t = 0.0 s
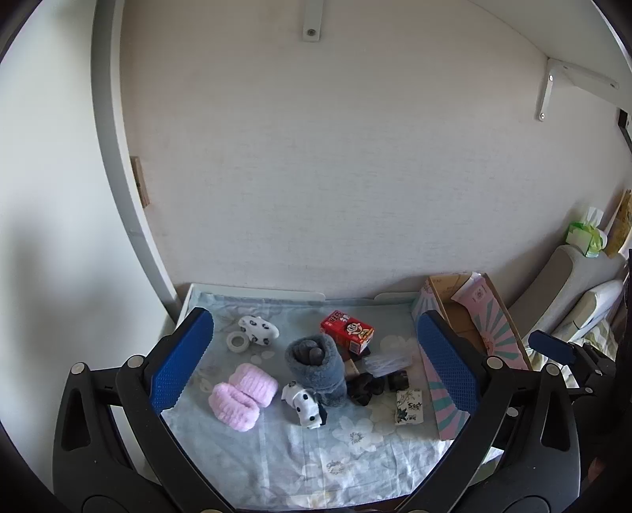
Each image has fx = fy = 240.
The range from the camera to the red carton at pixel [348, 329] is 397 mm.
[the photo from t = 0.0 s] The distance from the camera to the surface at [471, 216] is 370 mm.
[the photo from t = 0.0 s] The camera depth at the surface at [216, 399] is 285 mm.
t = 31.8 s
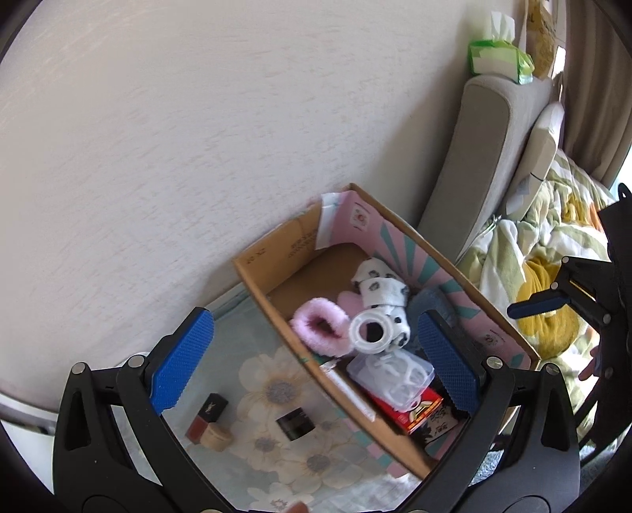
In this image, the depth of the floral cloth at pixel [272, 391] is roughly 259 mm.
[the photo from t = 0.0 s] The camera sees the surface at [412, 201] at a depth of 333 mm.
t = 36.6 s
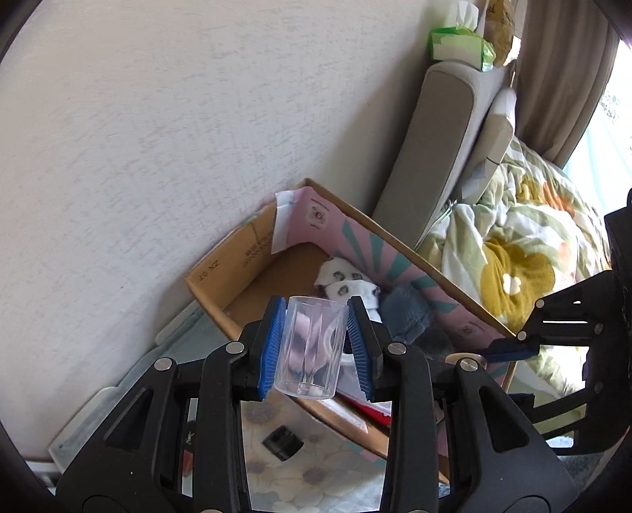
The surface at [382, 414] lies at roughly 191 mm from the camera.
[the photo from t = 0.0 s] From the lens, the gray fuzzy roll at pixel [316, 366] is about 278 mm away.
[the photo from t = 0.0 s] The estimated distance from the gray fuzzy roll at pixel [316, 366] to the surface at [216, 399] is 167 mm.
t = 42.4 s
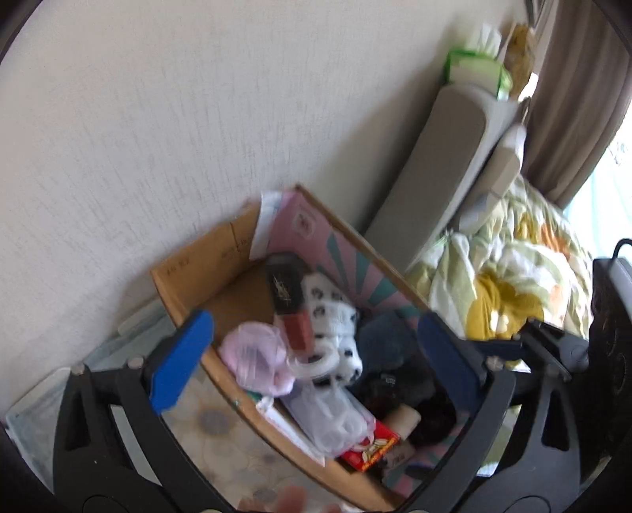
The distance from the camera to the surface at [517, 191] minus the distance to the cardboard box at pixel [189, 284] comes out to 270 mm.
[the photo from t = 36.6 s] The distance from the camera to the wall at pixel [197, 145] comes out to 138 mm.
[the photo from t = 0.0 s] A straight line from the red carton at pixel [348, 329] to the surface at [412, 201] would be 234 mm long.
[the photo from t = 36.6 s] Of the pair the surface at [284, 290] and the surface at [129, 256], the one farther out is the surface at [284, 290].
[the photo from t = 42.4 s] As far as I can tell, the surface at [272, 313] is 254 mm from the camera.
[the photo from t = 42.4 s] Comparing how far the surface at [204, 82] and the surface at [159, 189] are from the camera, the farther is the surface at [159, 189].
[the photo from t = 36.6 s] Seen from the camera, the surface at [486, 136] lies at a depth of 334 mm.
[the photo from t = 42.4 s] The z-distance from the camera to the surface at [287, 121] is 181 mm.
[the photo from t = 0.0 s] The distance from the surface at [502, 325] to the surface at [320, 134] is 462 mm.
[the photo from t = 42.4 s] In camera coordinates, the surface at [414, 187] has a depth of 333 mm.
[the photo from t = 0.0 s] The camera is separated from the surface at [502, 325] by 352 mm.
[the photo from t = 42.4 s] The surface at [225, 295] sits 253 mm from the camera.
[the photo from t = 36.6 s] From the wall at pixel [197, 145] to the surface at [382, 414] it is 278 mm.
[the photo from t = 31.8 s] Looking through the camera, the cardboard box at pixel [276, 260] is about 299 mm away.
